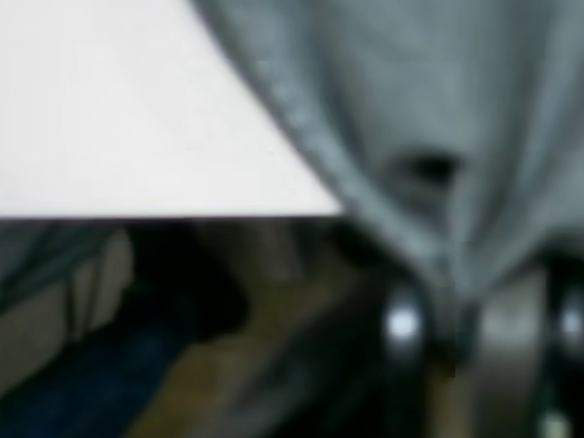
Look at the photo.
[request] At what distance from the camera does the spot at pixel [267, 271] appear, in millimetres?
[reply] 1091 millimetres
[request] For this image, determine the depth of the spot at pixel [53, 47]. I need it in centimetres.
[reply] 11.3 centimetres
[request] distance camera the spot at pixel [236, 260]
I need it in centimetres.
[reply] 111.9 centimetres
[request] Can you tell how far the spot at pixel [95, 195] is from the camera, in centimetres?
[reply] 11.8 centimetres
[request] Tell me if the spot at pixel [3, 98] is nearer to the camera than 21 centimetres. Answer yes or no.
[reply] yes
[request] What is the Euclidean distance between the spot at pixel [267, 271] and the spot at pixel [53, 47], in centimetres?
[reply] 98.4 centimetres
